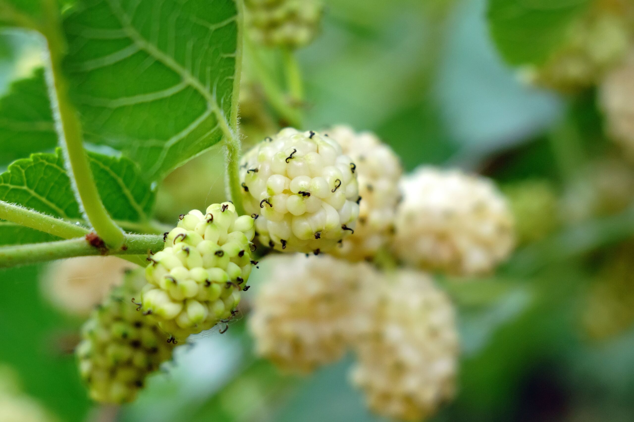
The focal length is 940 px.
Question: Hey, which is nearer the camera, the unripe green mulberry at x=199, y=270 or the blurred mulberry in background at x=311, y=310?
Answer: The nearer one is the unripe green mulberry.

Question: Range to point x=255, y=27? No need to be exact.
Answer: Somewhere near 15 cm.

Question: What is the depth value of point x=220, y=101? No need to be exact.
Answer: About 11 cm.

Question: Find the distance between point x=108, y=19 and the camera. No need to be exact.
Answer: Point x=108, y=19 sits about 10 cm away.

